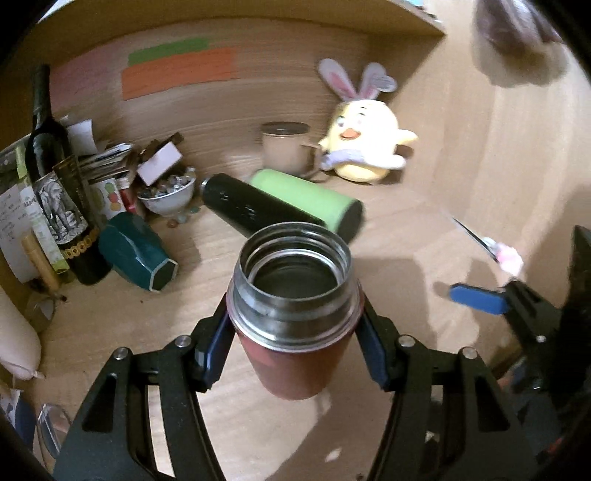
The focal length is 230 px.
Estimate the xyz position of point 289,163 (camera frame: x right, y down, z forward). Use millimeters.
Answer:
(-12, -135, 389)

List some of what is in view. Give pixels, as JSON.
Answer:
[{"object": "wine bottle", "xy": [55, 174]}]

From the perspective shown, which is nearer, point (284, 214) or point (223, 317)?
point (223, 317)

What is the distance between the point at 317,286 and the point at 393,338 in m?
0.04

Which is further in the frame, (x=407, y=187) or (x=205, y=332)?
(x=407, y=187)

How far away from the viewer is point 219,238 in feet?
0.99

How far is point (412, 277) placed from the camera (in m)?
0.25

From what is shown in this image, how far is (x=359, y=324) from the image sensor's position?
9.3 centimetres

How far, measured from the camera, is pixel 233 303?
3.28 inches

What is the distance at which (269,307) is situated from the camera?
7.3 centimetres

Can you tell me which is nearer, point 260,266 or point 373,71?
point 260,266

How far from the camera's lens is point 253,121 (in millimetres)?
399

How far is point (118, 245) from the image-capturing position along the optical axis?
189mm

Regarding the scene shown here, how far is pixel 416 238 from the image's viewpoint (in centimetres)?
31.0

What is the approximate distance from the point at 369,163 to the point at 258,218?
237 millimetres

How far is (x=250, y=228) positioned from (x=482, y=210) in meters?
0.39

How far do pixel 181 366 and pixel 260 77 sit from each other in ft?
1.50

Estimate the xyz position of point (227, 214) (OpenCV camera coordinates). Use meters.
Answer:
(-0.088, -0.032, 0.284)
